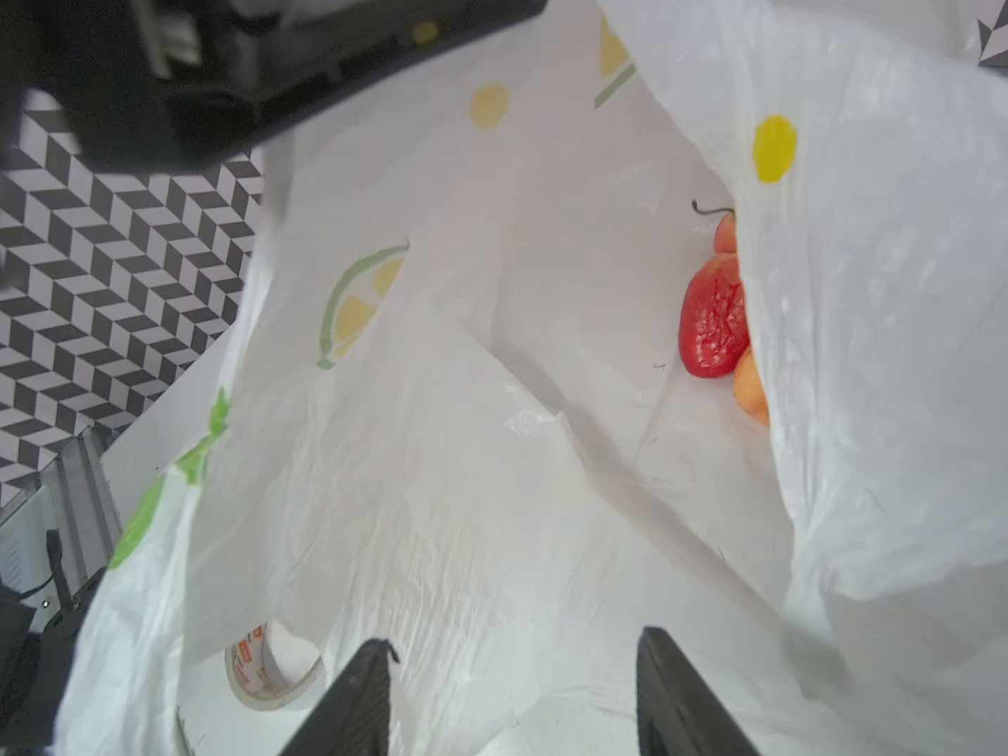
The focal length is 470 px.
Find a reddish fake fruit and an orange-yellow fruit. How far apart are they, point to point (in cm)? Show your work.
Reddish fake fruit: at (714, 330), depth ≈ 28.2 cm
Orange-yellow fruit: at (747, 391), depth ≈ 26.9 cm
Difference in the image plane ≈ 3.6 cm
Depth difference = 28.2 − 26.9 = 1.3 cm
Distance = √(difference in the image plane² + depth difference²) = √(3.6² + 1.3²) = 3.8 cm
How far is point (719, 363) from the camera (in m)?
0.284
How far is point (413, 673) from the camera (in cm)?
26.4
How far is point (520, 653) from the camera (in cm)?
25.8
